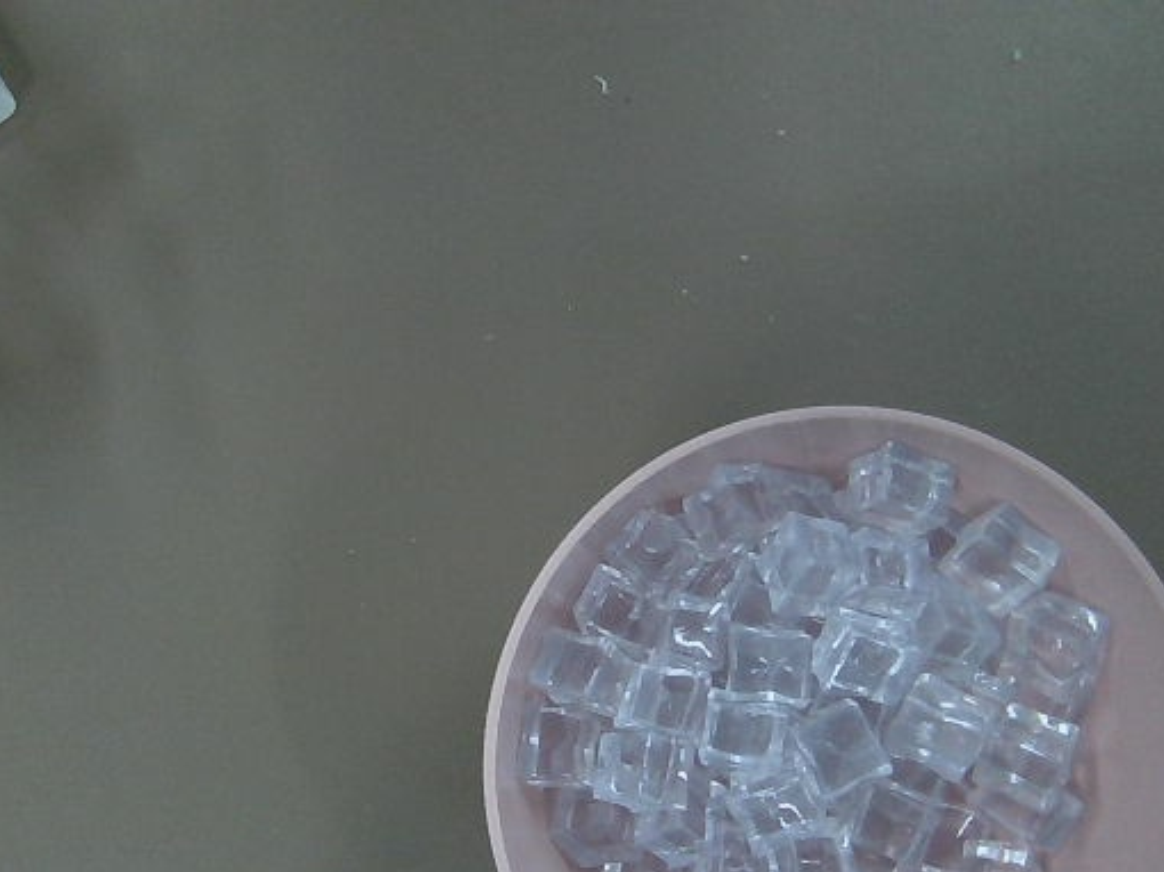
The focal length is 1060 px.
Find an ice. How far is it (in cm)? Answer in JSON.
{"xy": [1003, 558], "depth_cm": 31.4}
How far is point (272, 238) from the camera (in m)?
0.40
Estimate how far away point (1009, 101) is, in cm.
39.4
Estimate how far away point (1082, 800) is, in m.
0.33
